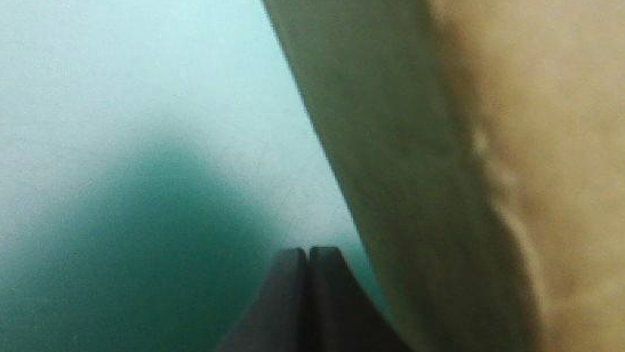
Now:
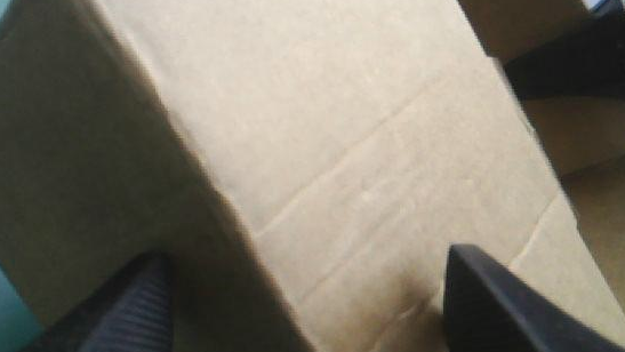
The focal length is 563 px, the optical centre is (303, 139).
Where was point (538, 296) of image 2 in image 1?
on the gripper
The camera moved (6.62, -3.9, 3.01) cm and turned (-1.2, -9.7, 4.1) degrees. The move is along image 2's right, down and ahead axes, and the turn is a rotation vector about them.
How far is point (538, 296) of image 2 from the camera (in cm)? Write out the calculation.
In image 1: it moves with the camera, so can't triangulate
Depth by eye ~ 9.3 cm
